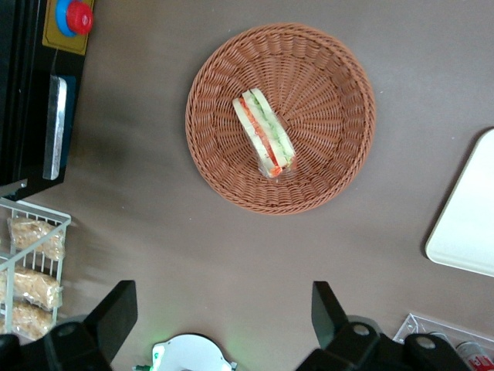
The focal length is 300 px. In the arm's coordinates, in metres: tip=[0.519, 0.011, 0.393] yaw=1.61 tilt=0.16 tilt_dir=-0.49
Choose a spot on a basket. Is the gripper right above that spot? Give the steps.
Basket: pixel (312, 81)
Spot straight below the gripper: (256, 161)
Offset right in the picture: about 0.089 m
Offset up in the picture: about 0.121 m
Picture right, in the arm's axes = (cos(yaw), sin(yaw)) = (cos(1.61), sin(1.61)) = (-0.039, 0.999)
Picture up, in the arm's axes = (-sin(yaw), cos(yaw)) = (-0.999, -0.039)
Move = offset right * picture right + offset up * picture up = 0.089 * (-0.039, 0.999) + 0.121 * (-0.999, -0.039) = (-0.124, 0.084) m
Target = tip + move = (0.519, 0.011) + (-0.124, 0.084) = (0.395, 0.095) m
Distance to move = sqrt((-0.124)^2 + 0.084^2) = 0.150 m
Lined up (within 0.02 m)? 0.150 >= 0.02, so no
